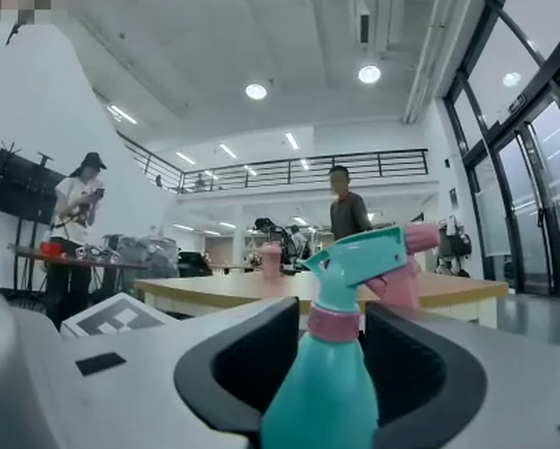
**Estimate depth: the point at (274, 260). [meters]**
Its depth is about 0.91 meters.

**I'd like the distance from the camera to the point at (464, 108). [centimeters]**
About 262 centimeters from the camera.

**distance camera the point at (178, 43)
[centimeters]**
About 332 centimeters from the camera.

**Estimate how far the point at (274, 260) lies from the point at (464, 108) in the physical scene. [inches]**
Close to 181 inches.

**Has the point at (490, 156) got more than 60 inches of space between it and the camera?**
yes

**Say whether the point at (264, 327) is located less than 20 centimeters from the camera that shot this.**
yes

